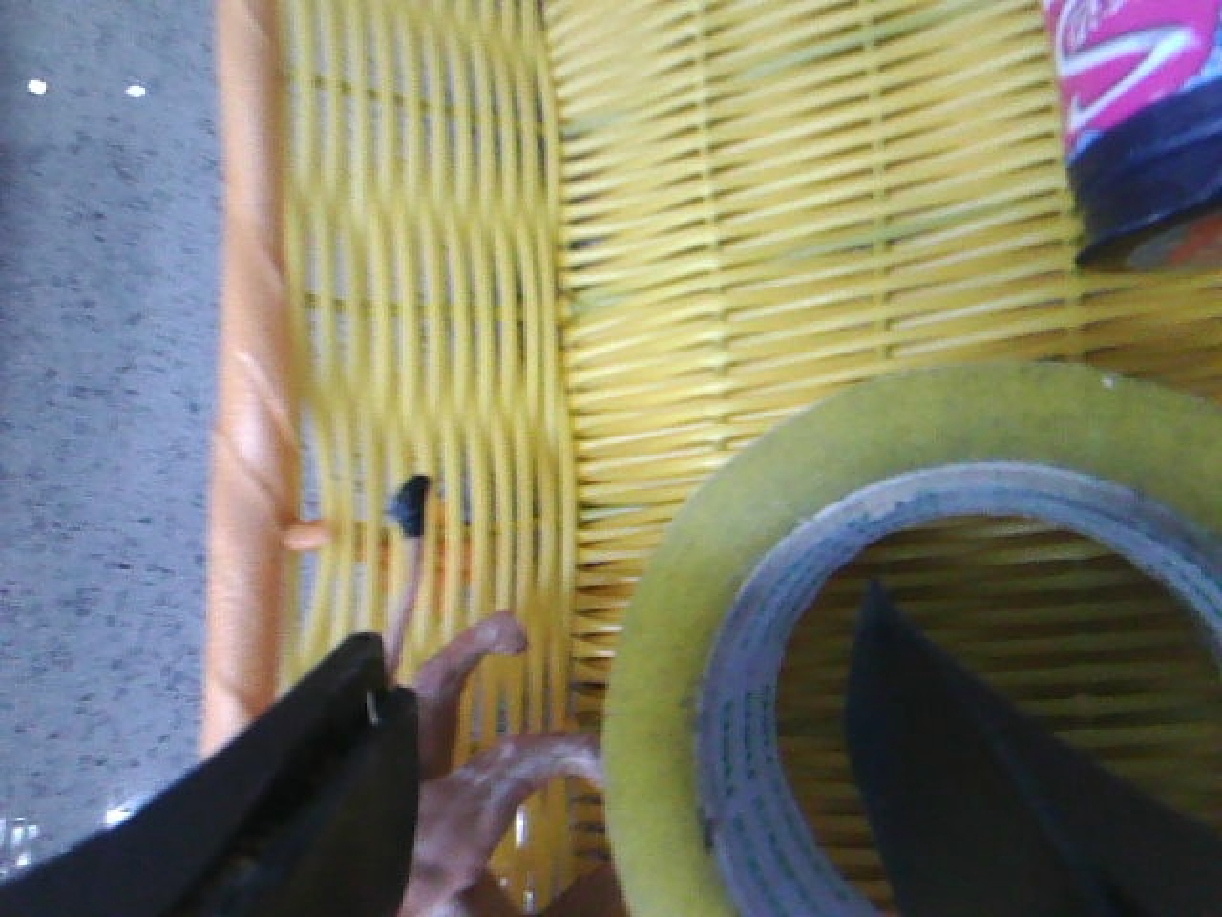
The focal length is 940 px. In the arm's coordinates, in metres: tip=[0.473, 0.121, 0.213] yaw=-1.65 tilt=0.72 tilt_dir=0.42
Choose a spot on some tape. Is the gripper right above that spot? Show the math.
Tape: at (669, 631)
Spot straight below the gripper: (702, 691)
Offset right in the image ≈ -0.005 m
Offset up in the image ≈ 0.009 m
Image right, in the arm's axes = (cos(yaw), sin(yaw)) = (cos(-1.65), sin(-1.65)) = (-0.079, -0.997)
Image up, in the arm's axes = (-sin(yaw), cos(yaw)) = (0.997, -0.079)
Move = offset right × image right + offset up × image up = -0.005 × (-0.079, -0.997) + 0.009 × (0.997, -0.079) = (0.009, 0.004) m
Target = tip + move = (0.473, 0.121) + (0.009, 0.004) = (0.482, 0.125) m
Length of the move = √(0.009² + 0.004²) = 0.010 m
Lined up (within 0.02 m)? 0.010 < 0.02, so yes
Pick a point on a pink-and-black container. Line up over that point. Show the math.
Pink-and-black container: at (1146, 115)
Spot straight below the gripper: (702, 691)
Offset right in the image ≈ 0.071 m
Offset up in the image ≈ 0.082 m
Image right, in the arm's axes = (cos(yaw), sin(yaw)) = (cos(-1.65), sin(-1.65)) = (-0.079, -0.997)
Image up, in the arm's axes = (-sin(yaw), cos(yaw)) = (0.997, -0.079)
Move = offset right × image right + offset up × image up = 0.071 × (-0.079, -0.997) + 0.082 × (0.997, -0.079) = (0.076, -0.077) m
Target = tip + move = (0.473, 0.121) + (0.076, -0.077) = (0.549, 0.044) m
Length of the move = √(0.076² + (-0.077)²) = 0.108 m
Already lined up (within 0.02 m)? 0.108 ≥ 0.02, so no
